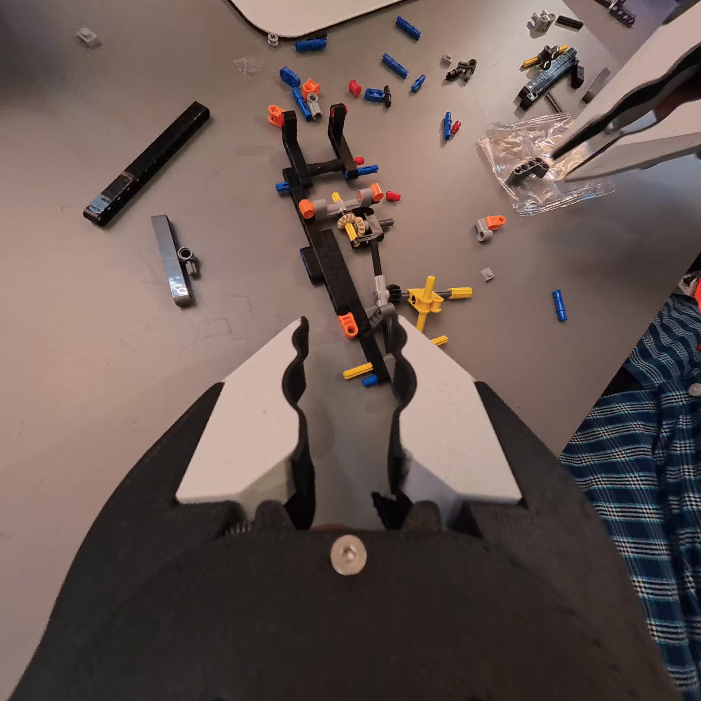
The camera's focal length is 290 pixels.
Where along the depth axis is the spot at pixel (362, 53), counting from the camera? Tell me briefly.
Answer: Around 24.0 centimetres.
Is the spot at pixel (460, 108) farther from the camera than the spot at pixel (289, 347), or is it the other way around? Answer in a sentence.
Answer: It's the spot at pixel (460, 108).
How much distance separates the camera from the spot at pixel (342, 145)? Answer in a sentence.
Answer: It's about 20.0 centimetres away.
